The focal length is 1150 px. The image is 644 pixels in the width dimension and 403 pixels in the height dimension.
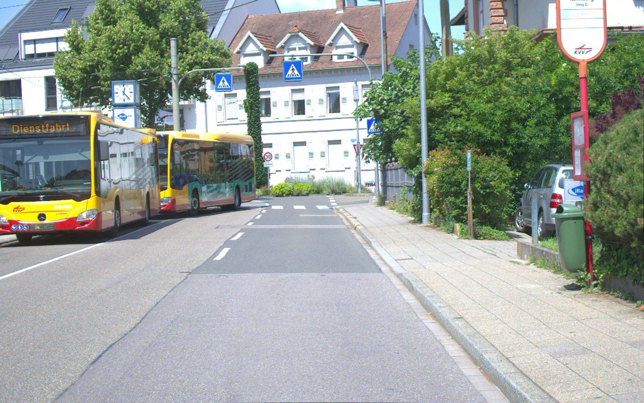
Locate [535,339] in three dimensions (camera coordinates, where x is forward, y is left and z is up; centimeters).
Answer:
(964, -181, -118)

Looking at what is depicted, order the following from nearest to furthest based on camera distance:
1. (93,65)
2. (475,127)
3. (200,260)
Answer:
(200,260), (475,127), (93,65)

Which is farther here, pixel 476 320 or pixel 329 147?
pixel 329 147

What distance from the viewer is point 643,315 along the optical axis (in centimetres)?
1027

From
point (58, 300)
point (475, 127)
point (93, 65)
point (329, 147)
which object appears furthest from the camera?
point (329, 147)

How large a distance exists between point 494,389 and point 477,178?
50.6 ft

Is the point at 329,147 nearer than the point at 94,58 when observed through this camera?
No

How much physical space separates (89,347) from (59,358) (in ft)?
1.99

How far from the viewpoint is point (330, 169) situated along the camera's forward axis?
256ft

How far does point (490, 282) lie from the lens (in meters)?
14.2

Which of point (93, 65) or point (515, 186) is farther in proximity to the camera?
point (93, 65)

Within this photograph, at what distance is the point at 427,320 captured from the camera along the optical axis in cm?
1204

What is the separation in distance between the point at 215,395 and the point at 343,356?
6.41ft

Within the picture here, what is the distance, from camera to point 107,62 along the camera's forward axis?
57.6 metres

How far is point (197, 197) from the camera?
40.7 metres

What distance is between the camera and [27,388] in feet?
27.0

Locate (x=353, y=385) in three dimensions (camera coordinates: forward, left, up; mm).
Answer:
(8338, -240, -1349)

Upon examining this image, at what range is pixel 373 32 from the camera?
79.7 m

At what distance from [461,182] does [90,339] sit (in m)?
14.6

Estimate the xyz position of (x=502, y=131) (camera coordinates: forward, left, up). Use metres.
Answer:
(27.46, -4.38, 1.57)

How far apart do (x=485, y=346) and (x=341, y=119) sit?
225ft

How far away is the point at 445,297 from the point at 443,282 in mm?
1662

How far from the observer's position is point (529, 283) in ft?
45.6
